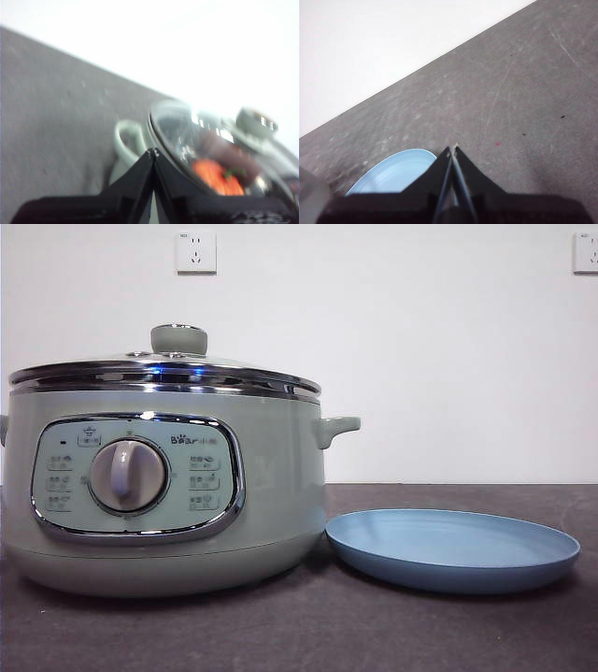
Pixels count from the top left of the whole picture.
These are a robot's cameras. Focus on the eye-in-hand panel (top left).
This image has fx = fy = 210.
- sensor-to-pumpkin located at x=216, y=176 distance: 28.2 cm
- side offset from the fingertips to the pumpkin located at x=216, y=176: 8.4 cm to the right
